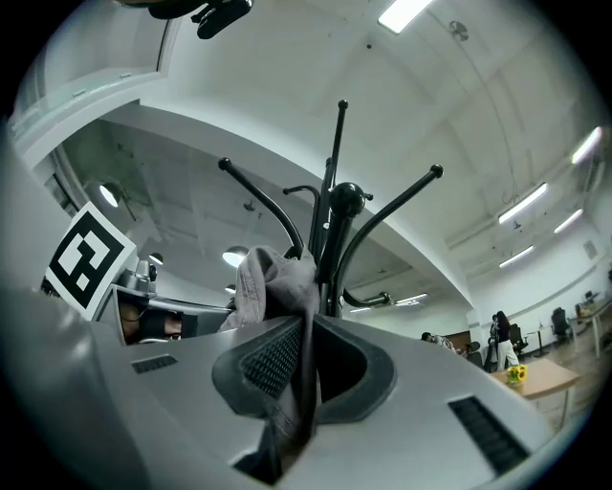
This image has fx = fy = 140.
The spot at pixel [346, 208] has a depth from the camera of 8.4 cm.
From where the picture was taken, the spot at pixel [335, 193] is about 9.0 cm away.
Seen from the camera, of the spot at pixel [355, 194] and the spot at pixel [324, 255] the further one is the spot at pixel [324, 255].
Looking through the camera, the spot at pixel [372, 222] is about 18.6 cm away.
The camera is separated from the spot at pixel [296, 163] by 81.1 cm.
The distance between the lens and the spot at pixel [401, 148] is 169.5 cm.
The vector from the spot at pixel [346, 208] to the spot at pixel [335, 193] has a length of 1.4 cm.
